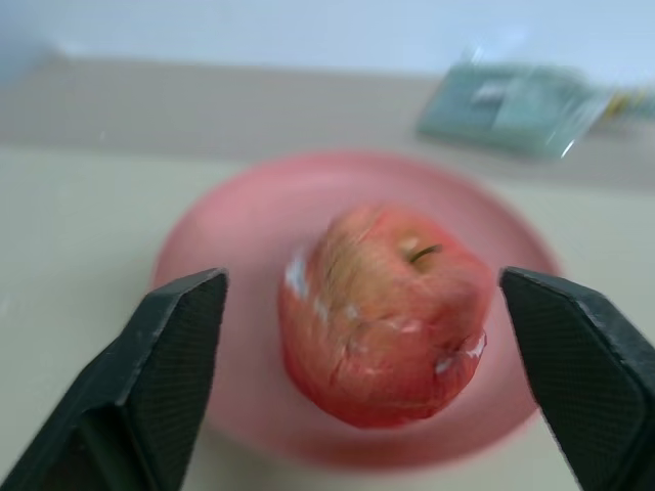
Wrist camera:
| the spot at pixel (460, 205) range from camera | 25.1 cm |
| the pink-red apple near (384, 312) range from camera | 12.3 cm |
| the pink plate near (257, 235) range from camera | 23.7 cm |
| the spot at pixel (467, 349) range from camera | 12.4 cm |
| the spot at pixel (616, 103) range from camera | 33.9 cm |
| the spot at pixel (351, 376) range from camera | 12.3 cm |
